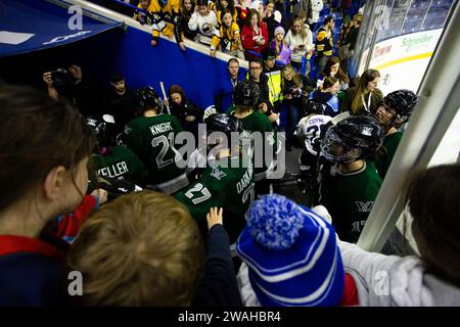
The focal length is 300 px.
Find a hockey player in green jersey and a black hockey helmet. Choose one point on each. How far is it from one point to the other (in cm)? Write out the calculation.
Hockey player in green jersey: at (222, 177), depth ≈ 136.8 cm
Black hockey helmet: at (352, 139), depth ≈ 131.3 cm
Difference across the image ≈ 59.4 cm
Depth difference = 136.8 − 131.3 = 5.5 cm
Distance = √(difference across the image² + depth difference²) = √(59.4² + 5.5²) = 59.7 cm
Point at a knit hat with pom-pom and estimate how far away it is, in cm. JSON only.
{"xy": [290, 254], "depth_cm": 64.2}
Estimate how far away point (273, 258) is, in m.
0.649
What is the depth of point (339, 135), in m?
1.346
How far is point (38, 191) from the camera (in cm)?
66.5
